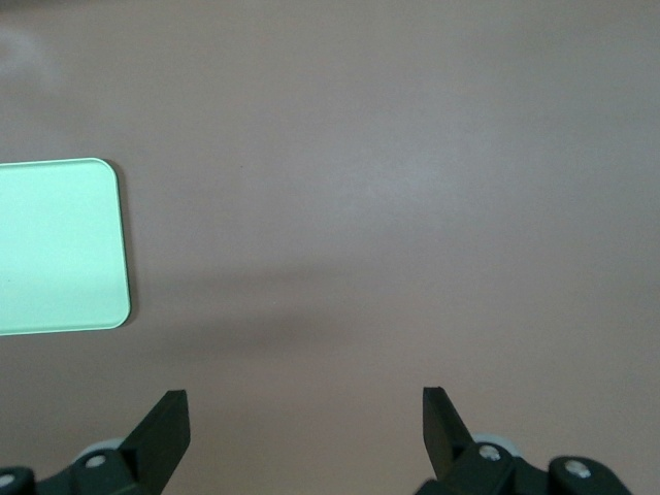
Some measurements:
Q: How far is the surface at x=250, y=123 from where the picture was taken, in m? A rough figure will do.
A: Depth: 0.60 meters.
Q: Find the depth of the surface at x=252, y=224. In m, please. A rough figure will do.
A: 0.61 meters.
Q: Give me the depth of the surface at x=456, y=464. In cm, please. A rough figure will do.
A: 10 centimeters, roughly.
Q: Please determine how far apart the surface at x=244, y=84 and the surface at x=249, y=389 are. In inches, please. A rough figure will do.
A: Roughly 19 inches.
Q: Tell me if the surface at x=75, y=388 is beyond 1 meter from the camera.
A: No.
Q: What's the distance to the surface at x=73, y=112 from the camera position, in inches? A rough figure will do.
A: It's roughly 24 inches from the lens.
